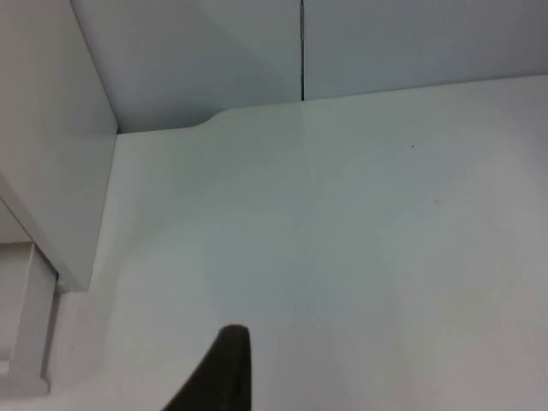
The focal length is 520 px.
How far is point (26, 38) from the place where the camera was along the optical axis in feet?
1.55

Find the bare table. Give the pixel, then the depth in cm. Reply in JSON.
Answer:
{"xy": [360, 258], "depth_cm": 58.1}

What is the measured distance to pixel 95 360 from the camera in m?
0.52

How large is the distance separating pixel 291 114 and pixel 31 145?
1.230 feet

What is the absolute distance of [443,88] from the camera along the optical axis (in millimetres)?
758

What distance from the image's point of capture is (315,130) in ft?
2.35

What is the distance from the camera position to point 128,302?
1.844 ft

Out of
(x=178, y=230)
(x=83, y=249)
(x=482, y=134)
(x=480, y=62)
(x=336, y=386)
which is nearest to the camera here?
(x=336, y=386)

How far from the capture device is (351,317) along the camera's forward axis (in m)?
0.54

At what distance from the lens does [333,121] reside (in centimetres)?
72.7

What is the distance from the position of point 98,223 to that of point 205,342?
0.21 metres

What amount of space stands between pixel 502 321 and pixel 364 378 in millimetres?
152

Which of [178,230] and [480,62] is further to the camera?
[480,62]

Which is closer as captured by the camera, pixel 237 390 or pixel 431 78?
pixel 237 390

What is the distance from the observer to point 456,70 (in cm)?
74.6

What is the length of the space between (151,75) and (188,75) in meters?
0.05

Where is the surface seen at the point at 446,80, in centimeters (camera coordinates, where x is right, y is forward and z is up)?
(25.0, 75.8, 20.3)

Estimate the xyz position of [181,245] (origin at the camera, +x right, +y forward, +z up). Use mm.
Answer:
(-106, 606, -29)
